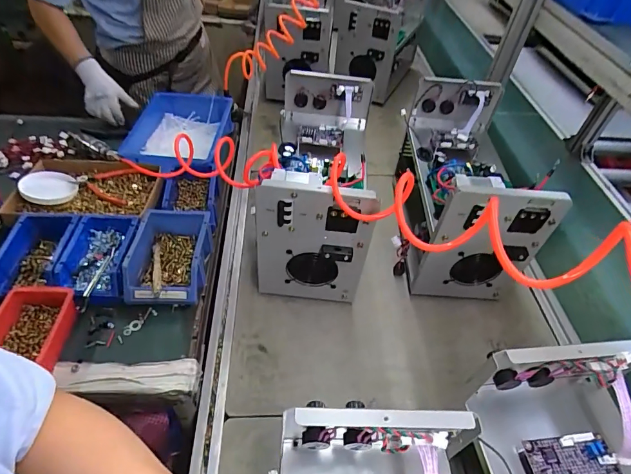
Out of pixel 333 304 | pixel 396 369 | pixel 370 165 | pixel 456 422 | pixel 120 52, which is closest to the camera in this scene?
pixel 456 422

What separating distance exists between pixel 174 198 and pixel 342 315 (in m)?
0.445

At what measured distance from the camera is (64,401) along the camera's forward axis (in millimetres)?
323

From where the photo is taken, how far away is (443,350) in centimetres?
68.4

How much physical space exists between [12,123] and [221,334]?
2.884 feet

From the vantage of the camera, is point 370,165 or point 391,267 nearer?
point 391,267

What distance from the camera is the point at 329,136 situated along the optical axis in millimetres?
781

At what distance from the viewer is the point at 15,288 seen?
0.633 metres

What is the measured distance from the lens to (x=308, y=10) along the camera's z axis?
39.72 inches

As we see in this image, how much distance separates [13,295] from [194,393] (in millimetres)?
342

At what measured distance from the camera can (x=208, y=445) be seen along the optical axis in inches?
22.76

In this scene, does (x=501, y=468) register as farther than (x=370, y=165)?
No

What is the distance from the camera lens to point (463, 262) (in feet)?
2.234

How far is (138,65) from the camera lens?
117.8cm

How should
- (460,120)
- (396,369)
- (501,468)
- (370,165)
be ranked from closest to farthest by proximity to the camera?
(501,468) → (396,369) → (460,120) → (370,165)

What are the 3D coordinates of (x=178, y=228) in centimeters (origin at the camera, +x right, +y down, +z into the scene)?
(-26.6, -1.6, 75.8)

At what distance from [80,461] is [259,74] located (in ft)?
4.067

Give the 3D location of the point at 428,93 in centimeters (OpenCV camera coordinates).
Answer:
(23.9, -30.4, 82.1)

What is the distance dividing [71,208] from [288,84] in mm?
496

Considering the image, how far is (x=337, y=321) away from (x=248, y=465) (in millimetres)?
277

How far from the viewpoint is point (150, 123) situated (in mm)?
1066

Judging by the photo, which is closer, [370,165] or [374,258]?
[374,258]

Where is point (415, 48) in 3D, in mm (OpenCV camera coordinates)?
(366, -688, 1422)
